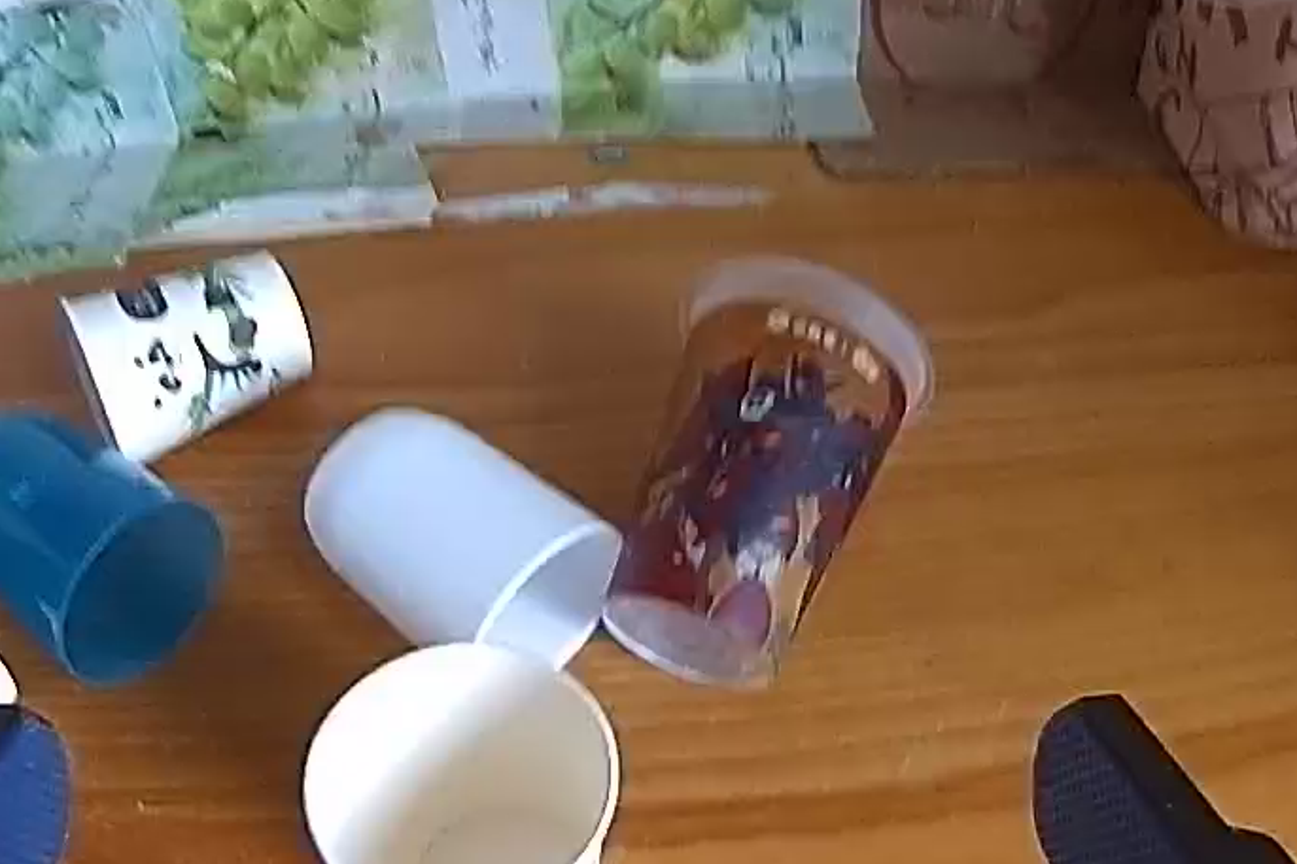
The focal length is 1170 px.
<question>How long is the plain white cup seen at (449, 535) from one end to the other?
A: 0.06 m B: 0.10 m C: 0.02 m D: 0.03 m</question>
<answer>B</answer>
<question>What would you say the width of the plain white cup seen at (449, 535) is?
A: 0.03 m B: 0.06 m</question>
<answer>B</answer>
